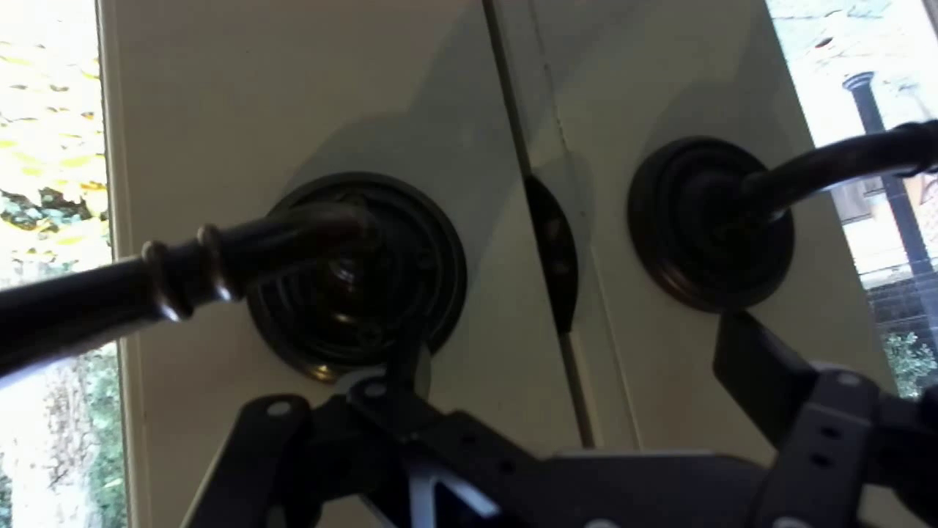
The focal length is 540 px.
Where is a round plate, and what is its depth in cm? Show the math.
Position in the image: (440, 242)
Opposite edges: (248, 301), (460, 240)
Size in the image = sqrt((460 - 248)**2 + (301 - 240)**2) = 221 px
Real size ~ 6.7 cm
Depth = focal length * real size / size in the image = 540 * 6.7 / 221 = 16.4 cm
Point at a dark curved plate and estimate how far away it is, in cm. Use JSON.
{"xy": [556, 252], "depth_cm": 19.3}
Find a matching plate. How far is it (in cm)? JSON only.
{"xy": [674, 250], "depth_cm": 19.3}
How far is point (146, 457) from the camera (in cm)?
15.0
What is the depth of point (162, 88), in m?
0.178
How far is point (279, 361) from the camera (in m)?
0.164
